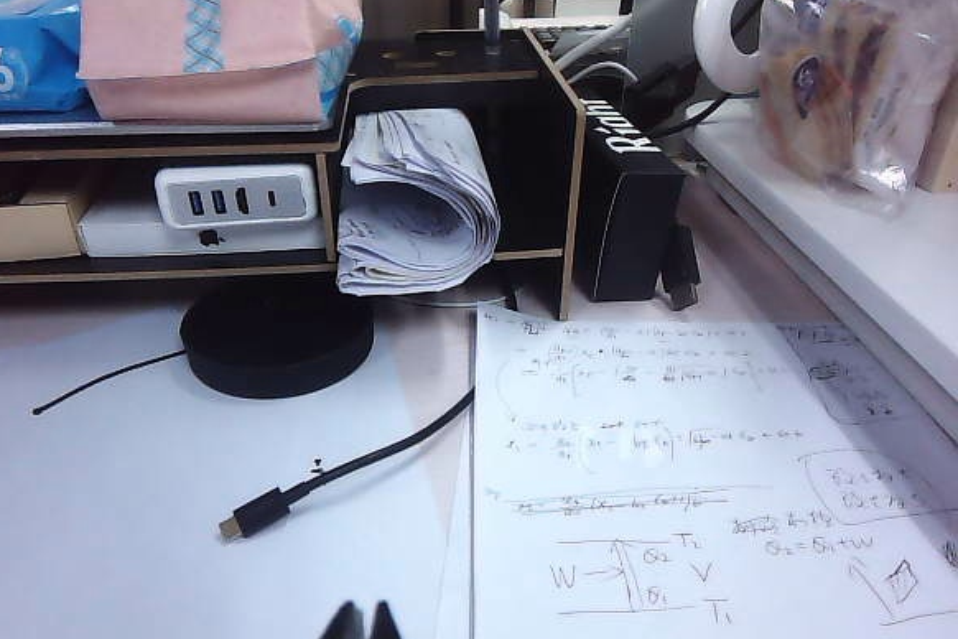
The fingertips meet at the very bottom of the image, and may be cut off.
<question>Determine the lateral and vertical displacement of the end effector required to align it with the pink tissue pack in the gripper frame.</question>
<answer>Left by 10 cm / up by 2 cm</answer>
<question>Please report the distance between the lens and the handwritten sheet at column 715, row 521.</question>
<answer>29 cm</answer>
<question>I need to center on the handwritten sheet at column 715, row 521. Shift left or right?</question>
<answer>Right</answer>
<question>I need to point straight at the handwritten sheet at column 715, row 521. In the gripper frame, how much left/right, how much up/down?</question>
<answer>Right by 11 cm / down by 14 cm</answer>
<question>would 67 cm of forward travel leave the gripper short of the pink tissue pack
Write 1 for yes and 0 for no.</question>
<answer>0</answer>
